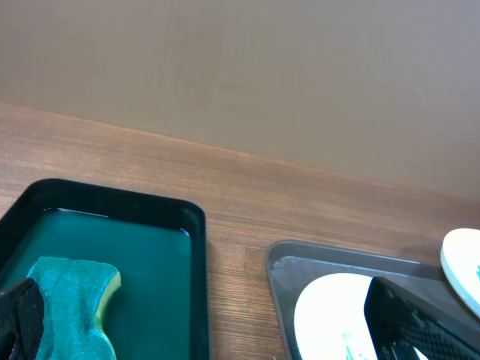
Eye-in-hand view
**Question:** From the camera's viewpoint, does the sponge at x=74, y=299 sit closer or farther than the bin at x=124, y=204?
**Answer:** closer

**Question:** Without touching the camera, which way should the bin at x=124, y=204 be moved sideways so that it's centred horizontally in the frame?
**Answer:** right

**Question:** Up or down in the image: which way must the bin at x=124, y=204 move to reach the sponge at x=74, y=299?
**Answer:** down

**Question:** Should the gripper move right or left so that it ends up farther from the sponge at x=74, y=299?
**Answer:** right

